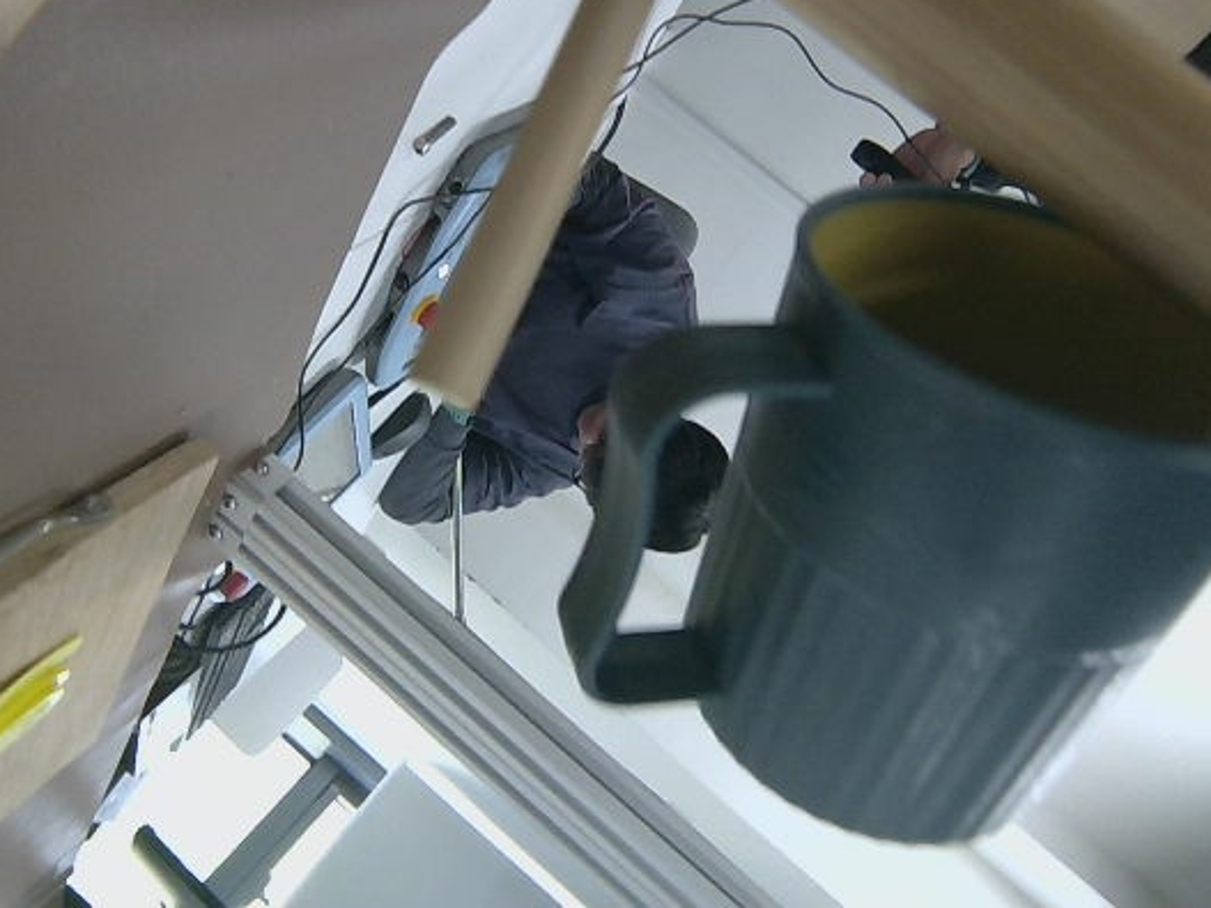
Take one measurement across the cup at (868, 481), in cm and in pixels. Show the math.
Physical size ≈ 8.6 cm
Edges: (672, 335), (1119, 670)
Apparent size = √((1119 - 672)² + (670 - 335)²) = 559 px
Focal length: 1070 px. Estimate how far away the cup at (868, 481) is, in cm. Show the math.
Depth = focal length · physical size / apparent size = 1070 · 8.6 / 559 = 16.5 cm
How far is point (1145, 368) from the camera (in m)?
0.165
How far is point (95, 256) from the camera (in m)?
0.340
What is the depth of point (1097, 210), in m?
0.140
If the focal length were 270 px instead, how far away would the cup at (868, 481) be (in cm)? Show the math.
Depth = focal length · physical size / apparent size = 270 · 8.6 / 559 = 4.2 cm
